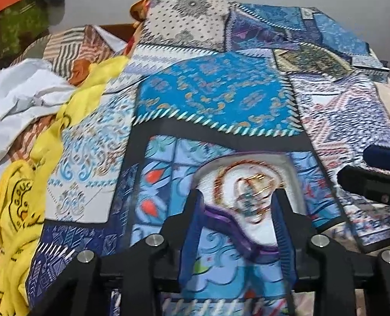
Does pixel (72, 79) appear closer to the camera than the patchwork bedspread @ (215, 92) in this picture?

No.

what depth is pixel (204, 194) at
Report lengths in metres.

0.199 m.

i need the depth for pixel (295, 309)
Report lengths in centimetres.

13.8 cm.

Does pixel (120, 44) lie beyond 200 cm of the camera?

No.

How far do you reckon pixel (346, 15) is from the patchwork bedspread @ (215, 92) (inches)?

64.7 in.

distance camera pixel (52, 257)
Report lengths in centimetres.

21.0 cm.

